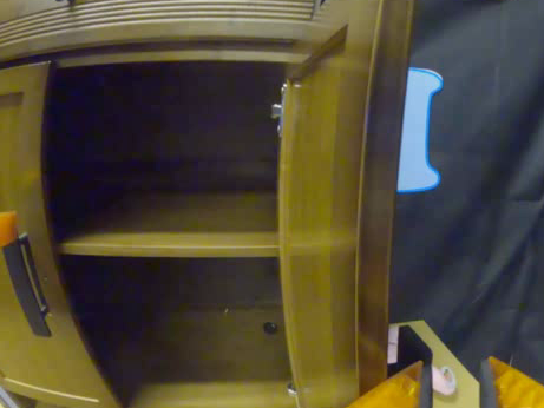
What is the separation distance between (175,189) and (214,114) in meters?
0.17

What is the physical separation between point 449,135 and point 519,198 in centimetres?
28.7

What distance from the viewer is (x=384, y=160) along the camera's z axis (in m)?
0.10

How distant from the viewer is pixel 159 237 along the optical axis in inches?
17.42

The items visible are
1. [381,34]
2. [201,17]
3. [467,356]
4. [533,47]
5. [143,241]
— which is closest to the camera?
[381,34]

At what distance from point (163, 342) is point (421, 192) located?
65.6cm

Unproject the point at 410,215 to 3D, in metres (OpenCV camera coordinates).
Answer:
(0.307, 0.029, 0.805)

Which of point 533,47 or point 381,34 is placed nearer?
point 381,34

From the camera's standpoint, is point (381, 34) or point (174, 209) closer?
point (381, 34)

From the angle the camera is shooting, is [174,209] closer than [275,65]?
No

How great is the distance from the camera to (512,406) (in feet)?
0.27

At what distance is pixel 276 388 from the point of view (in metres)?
0.55

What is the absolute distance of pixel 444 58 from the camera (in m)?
0.74

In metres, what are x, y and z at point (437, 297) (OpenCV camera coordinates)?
(0.403, 0.275, 0.864)

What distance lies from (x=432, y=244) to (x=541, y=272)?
0.35 m

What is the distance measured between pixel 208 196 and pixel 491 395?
1.967 feet

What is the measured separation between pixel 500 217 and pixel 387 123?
90.7cm

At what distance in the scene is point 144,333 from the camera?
69.8 cm

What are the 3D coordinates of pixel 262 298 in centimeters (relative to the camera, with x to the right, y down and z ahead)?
(-3.1, 22.9, 81.4)

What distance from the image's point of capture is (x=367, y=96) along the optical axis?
0.10 metres

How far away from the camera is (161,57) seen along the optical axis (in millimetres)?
347

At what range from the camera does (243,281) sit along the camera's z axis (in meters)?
0.80

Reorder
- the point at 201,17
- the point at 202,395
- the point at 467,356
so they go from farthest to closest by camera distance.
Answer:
the point at 467,356 > the point at 202,395 > the point at 201,17
